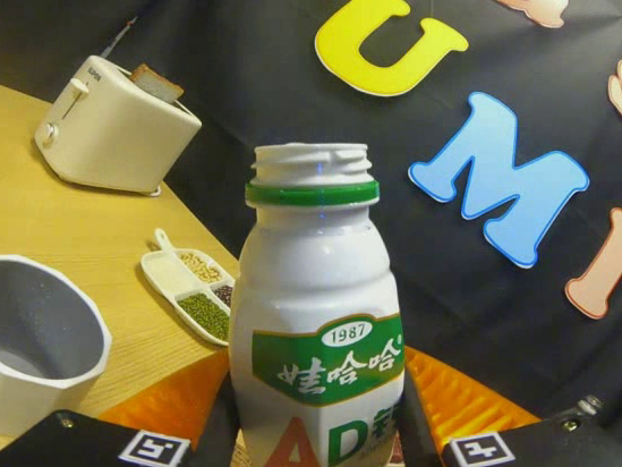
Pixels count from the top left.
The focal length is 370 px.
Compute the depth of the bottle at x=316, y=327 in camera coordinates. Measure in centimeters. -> 9.0
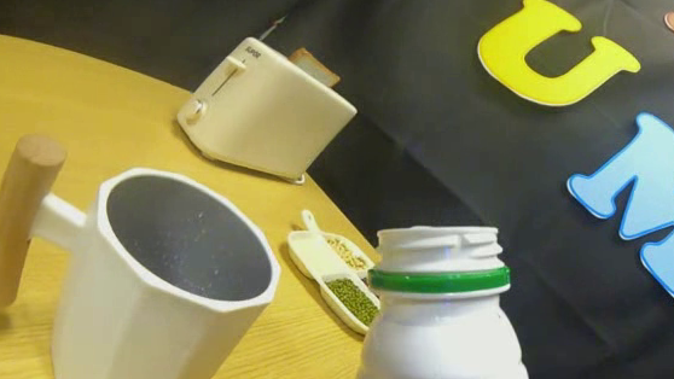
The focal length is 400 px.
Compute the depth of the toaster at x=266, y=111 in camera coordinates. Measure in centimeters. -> 44.4
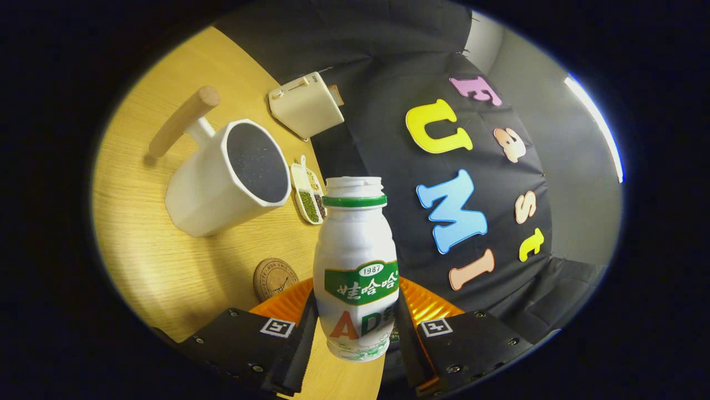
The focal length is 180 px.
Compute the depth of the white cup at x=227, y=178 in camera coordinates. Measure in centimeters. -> 6.8
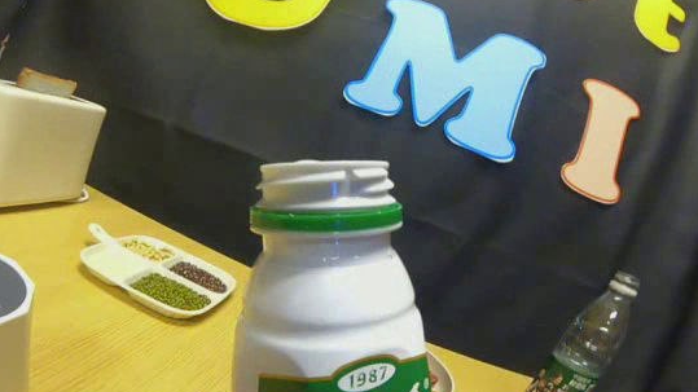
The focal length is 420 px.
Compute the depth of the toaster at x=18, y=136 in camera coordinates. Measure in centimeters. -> 35.8
